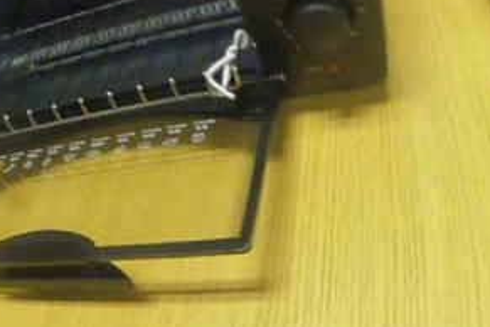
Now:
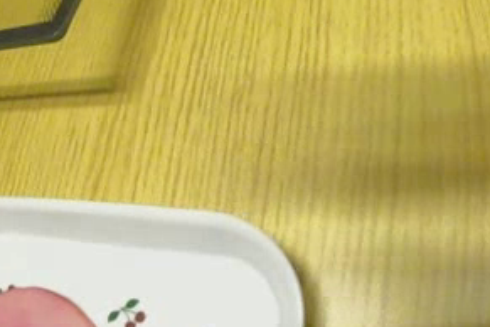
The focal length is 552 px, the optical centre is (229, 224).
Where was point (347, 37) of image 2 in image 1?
[436, 245]
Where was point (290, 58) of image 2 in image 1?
[397, 262]
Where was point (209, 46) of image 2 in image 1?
[337, 252]
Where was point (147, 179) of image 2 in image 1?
out of view
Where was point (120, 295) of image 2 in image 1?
out of view
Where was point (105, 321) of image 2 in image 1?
out of view
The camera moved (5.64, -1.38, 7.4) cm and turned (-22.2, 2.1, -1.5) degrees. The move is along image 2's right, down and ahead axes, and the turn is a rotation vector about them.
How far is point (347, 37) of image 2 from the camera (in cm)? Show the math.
Match in image 1: (436, 245)
Lens distortion: too large to triangulate
Depth ≈ 18.6 cm
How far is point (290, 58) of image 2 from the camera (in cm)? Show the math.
Match in image 1: (397, 262)
Lens distortion: too large to triangulate
Depth ≈ 19.3 cm
